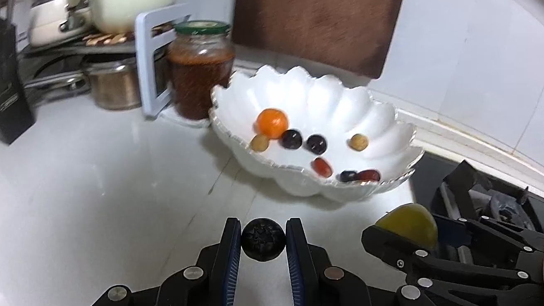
[request] Suppose the green-lidded jar located at (200, 56) and the small dark round fruit located at (262, 238) were shifted, keeping their distances from the camera, so it looked straight through both. Which would be in front, the green-lidded jar located at (200, 56) or the small dark round fruit located at (262, 238)?
[reply] the small dark round fruit
[request] Which side of the photo, bottom or top, should a crop start from so that the green-lidded jar located at (200, 56) disappears before the small dark round fruit located at (262, 238)?
[reply] top
[request] In a camera coordinate system whose z axis points into the scene, would the green-lidded jar located at (200, 56) sit at a higher z than the small dark round fruit located at (262, 238)?
[reply] yes
